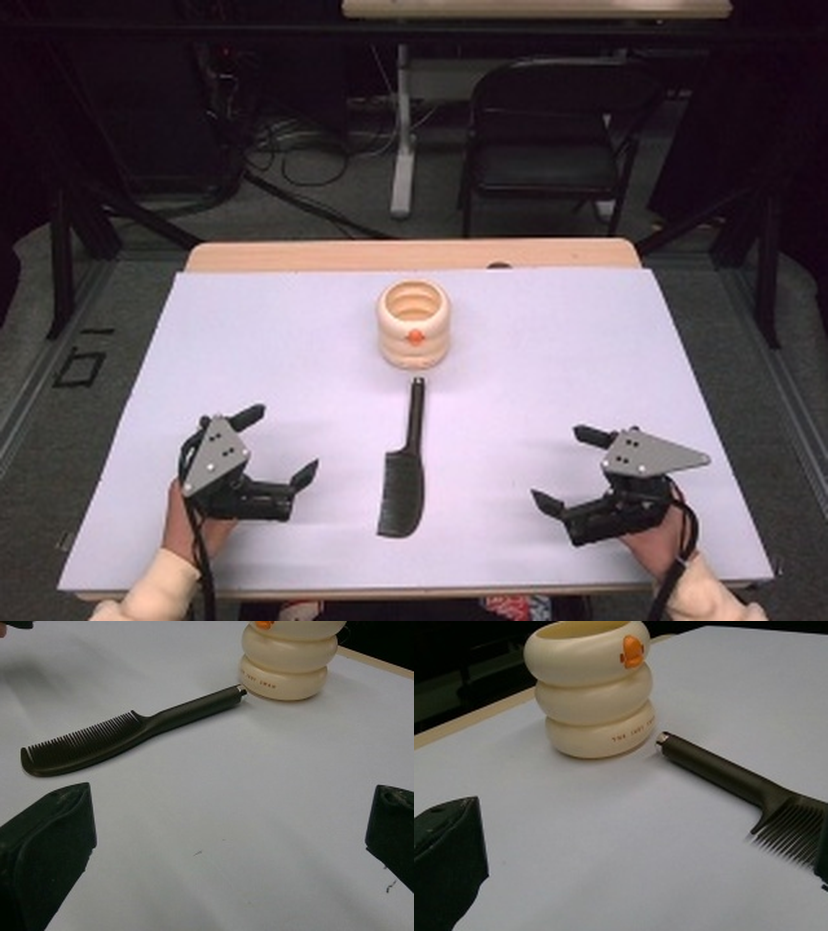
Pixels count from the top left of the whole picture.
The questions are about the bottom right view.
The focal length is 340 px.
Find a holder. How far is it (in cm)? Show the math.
Location: (597, 692)
Endpoints: (535, 692), (652, 686)
Size in the image = √((652 − 535)² + (692 − 686)²) = 117 px
Actual size ≈ 9.6 cm
Distance = focal length × actual size / size in the image = 340 × 9.6 / 117 = 27.9 cm
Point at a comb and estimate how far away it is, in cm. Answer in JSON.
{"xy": [739, 786], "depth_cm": 22.9}
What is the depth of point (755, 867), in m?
0.189
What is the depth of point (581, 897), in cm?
18.5
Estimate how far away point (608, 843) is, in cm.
21.5
